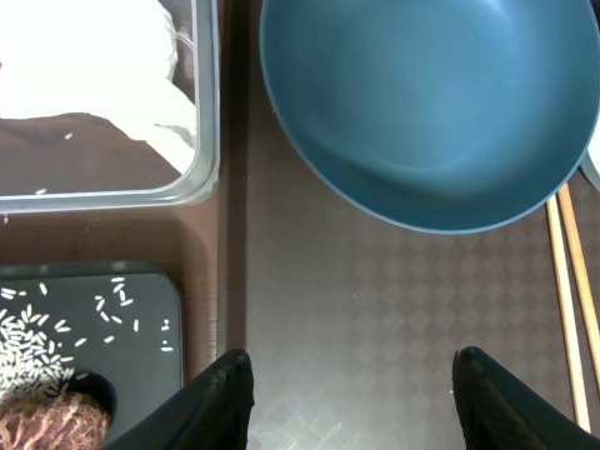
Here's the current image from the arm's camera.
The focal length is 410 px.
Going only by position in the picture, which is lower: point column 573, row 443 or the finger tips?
point column 573, row 443
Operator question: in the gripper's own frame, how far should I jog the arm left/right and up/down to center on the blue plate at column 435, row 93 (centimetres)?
right: 5.5 and up: 3.2
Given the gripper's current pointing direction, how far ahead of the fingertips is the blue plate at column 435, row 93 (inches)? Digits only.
8.4
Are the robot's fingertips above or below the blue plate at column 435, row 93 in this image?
below
